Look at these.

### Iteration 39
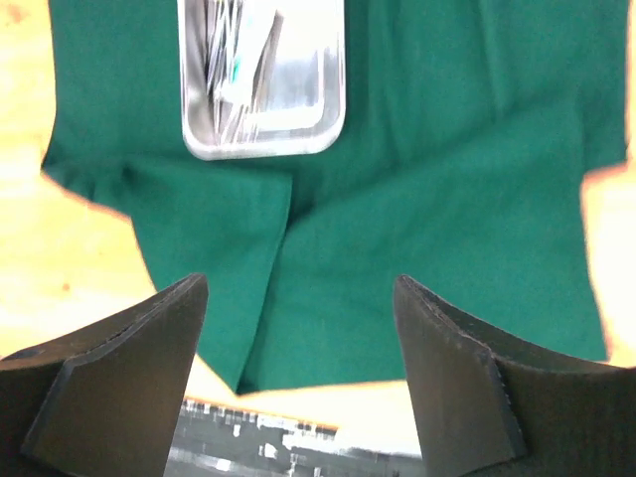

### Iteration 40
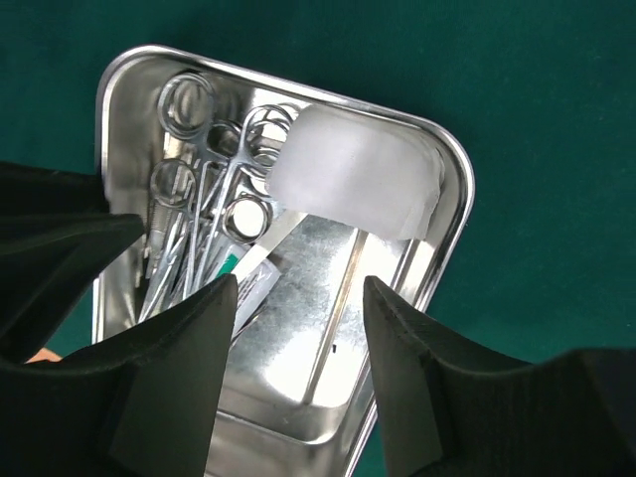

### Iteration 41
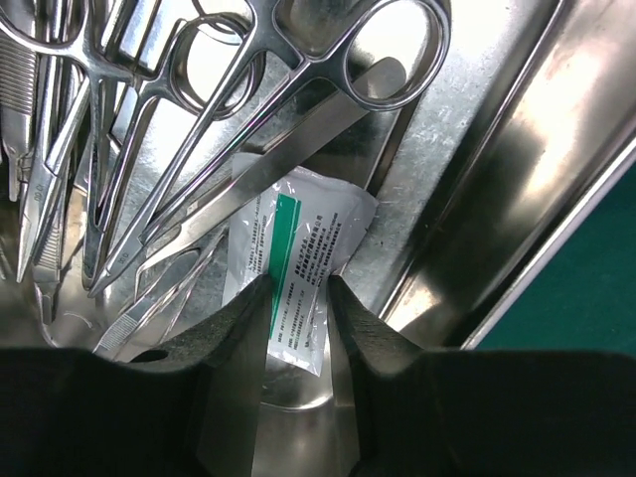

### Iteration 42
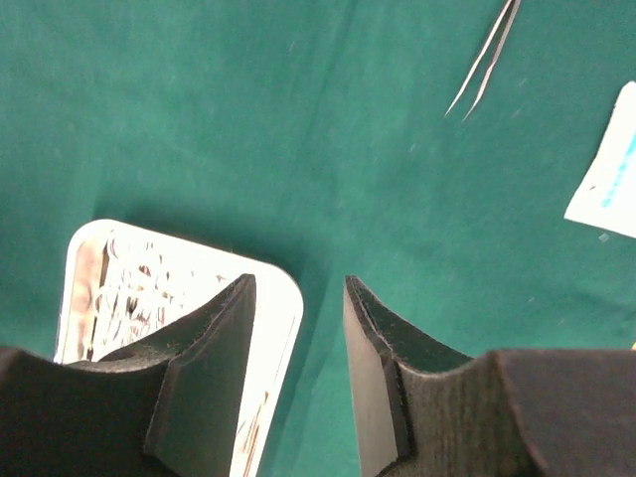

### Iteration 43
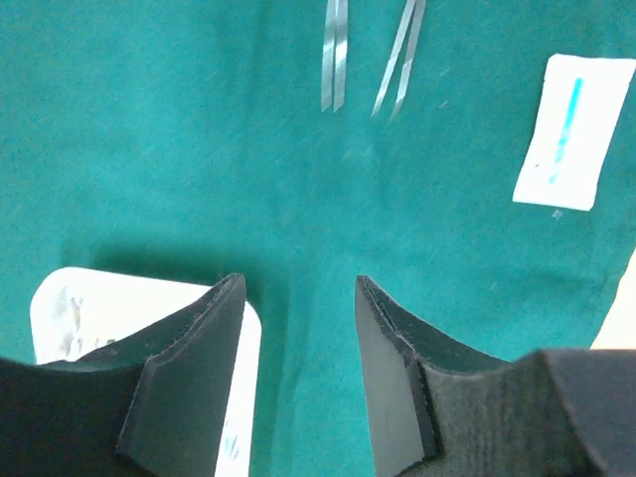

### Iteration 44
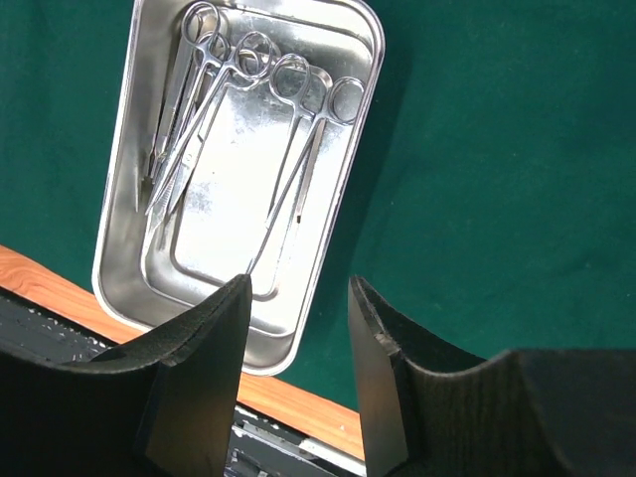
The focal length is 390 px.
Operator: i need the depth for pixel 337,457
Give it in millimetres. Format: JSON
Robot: {"value_mm": 309}
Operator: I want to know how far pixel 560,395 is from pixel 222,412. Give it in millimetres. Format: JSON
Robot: {"value_mm": 94}
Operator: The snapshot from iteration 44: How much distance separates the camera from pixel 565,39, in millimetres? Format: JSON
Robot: {"value_mm": 226}
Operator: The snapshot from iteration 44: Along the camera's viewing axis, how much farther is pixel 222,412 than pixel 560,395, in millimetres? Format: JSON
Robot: {"value_mm": 74}
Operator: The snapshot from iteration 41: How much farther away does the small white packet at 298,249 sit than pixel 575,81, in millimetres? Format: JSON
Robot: {"value_mm": 33}
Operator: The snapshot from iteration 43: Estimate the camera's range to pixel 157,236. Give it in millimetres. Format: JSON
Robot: {"value_mm": 293}
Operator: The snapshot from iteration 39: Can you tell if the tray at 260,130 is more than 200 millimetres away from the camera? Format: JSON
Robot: {"value": true}
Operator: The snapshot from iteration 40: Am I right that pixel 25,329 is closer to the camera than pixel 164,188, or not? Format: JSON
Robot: {"value": true}
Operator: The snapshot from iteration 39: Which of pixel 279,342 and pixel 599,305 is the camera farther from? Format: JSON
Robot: {"value": "pixel 279,342"}
